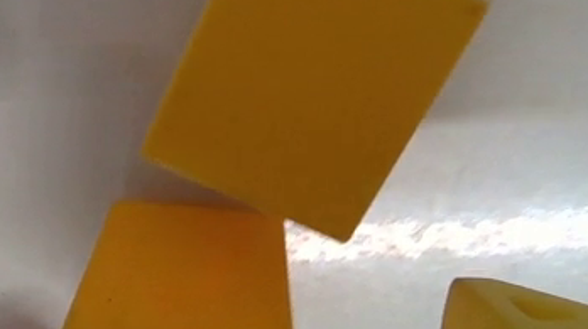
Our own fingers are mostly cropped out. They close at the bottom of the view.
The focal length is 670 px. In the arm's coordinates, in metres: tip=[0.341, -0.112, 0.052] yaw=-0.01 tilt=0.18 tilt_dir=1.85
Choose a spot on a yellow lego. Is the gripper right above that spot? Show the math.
Yellow lego: pixel (176, 292)
Spot straight below the gripper: (211, 315)
Error right in the image: about -0.005 m
Error up in the image: about 0.000 m
Image right, in the arm's axes = (cos(yaw), sin(yaw)) = (cos(-0.01), sin(-0.01)) = (1.000, -0.010)
Image up, in the arm's axes = (-sin(yaw), cos(yaw)) = (0.010, 1.000)
Move = error right * image right + error up * image up = -0.005 * (1.000, -0.010) + 0.000 * (0.010, 1.000) = (-0.005, 0.000) m
New position = tip + move = (0.341, -0.112) + (-0.005, 0.000) = (0.336, -0.112) m
Length of the move = sqrt((-0.005)^2 + 0.000^2) = 0.005 m
Lined up (within 0.02 m)? 0.005 < 0.02, so yes
